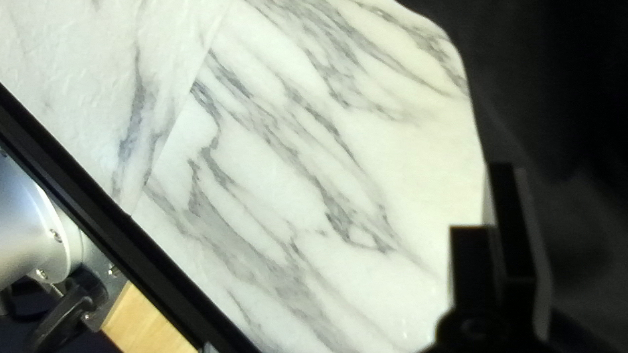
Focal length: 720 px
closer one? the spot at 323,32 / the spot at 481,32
The spot at 481,32.
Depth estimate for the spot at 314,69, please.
25.2 centimeters.
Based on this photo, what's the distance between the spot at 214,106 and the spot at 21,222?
18.4 centimeters.
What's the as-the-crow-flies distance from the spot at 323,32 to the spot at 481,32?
8.6 centimeters.
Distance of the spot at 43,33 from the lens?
34.8 centimeters.
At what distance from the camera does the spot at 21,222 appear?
42.7 centimeters.
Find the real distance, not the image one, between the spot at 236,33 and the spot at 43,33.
12.4 centimeters.
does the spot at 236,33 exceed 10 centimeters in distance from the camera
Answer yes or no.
Yes.
